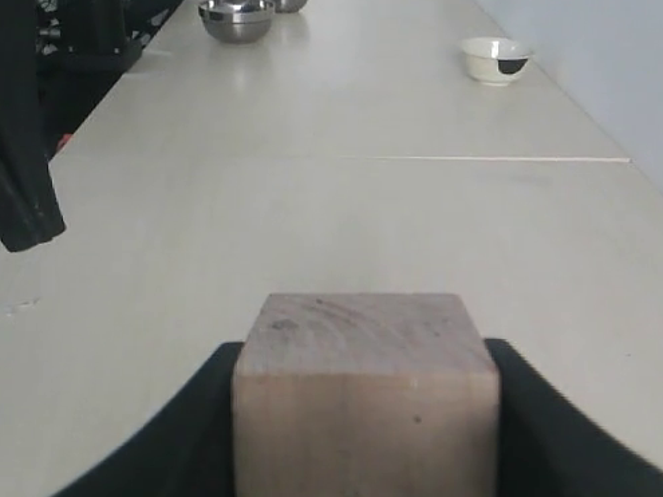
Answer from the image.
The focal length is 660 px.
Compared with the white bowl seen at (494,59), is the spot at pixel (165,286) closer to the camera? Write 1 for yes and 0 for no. 1
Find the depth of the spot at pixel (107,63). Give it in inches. Approximately 42.9 inches
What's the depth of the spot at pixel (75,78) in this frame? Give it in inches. Approximately 45.2 inches
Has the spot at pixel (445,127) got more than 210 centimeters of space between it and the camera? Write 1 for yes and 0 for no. 0
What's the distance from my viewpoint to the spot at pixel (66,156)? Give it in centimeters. Approximately 80.9 centimeters
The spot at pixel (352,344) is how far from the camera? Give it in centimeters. Approximately 10.9 centimeters
